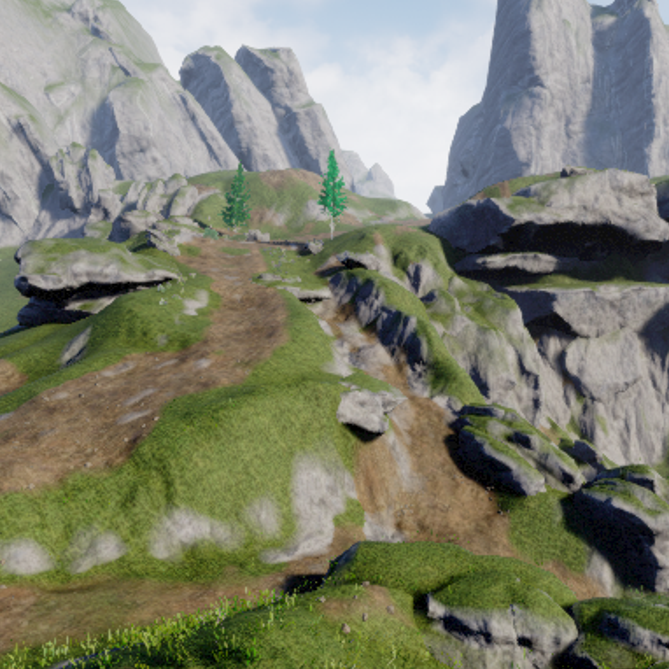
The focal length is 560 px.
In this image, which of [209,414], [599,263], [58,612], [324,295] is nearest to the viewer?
[58,612]

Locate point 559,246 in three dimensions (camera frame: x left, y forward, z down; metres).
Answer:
(-27.07, 67.53, -10.34)

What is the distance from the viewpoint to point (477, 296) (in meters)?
62.5

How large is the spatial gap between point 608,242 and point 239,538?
190 feet

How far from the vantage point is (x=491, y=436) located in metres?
35.5

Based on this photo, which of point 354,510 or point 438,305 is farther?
point 438,305

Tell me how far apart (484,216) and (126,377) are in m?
47.5

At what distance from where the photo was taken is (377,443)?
33443 millimetres

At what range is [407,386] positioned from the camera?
4306 cm

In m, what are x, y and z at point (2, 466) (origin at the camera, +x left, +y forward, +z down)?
(15.12, 25.84, 6.14)

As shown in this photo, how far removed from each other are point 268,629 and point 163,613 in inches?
295

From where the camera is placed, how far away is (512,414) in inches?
1464

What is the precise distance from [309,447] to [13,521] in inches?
563

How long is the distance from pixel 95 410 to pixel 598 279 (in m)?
59.2

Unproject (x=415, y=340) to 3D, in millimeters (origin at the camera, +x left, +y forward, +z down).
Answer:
(-6807, 46222, 653)

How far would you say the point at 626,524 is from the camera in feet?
97.0

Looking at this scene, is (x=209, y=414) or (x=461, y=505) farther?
(x=461, y=505)

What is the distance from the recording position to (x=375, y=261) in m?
61.6

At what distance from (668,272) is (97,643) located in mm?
75917

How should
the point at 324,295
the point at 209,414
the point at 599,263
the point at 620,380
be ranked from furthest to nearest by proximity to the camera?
the point at 599,263 → the point at 620,380 → the point at 324,295 → the point at 209,414

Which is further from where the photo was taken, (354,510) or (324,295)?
(324,295)

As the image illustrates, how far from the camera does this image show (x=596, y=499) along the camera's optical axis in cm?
3070

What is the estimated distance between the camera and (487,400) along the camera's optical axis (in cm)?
5344
